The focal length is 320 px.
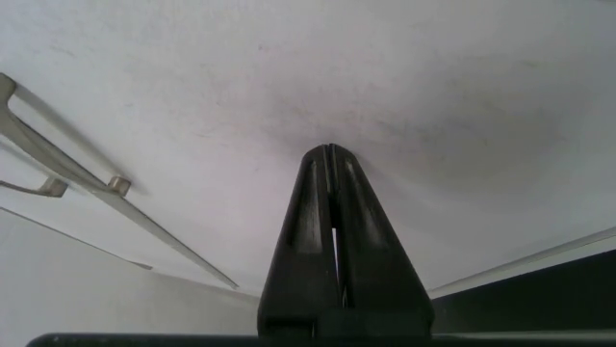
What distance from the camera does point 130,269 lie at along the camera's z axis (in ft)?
2.520

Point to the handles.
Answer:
(51, 155)

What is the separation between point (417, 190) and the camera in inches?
6.42
